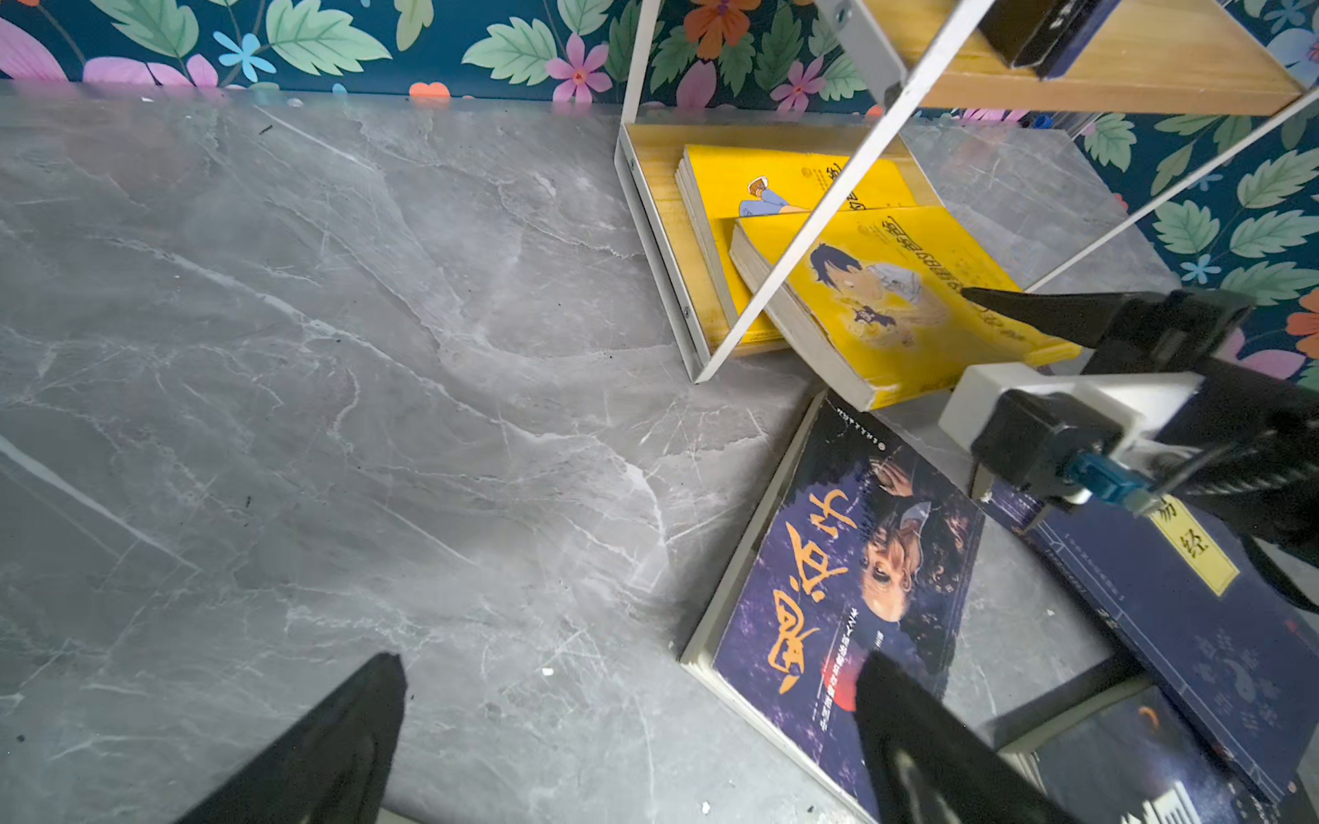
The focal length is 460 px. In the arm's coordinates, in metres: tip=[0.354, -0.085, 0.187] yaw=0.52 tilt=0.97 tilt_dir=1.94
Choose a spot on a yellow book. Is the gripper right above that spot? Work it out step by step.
Yellow book: at (891, 307)
Going straight down, the gripper lands at: (555, 680)
Gap right in the picture ≈ 0.183 m
Gap up in the picture ≈ 0.189 m
Picture right, in the arm's axes = (cos(yaw), sin(yaw)) = (cos(0.52), sin(0.52)) = (0.868, 0.497)
Picture up, in the arm's axes = (-sin(yaw), cos(yaw)) = (-0.497, 0.868)
Move = gap right × picture right + gap up × picture up = 0.183 × (0.868, 0.497) + 0.189 × (-0.497, 0.868) = (0.065, 0.255) m
Goal = tip + move = (0.354, -0.085) + (0.065, 0.255) = (0.419, 0.170) m
Length of the move = √(0.065² + 0.255²) = 0.263 m
Lined up (within 0.02 m)? 0.263 ≥ 0.02, so no
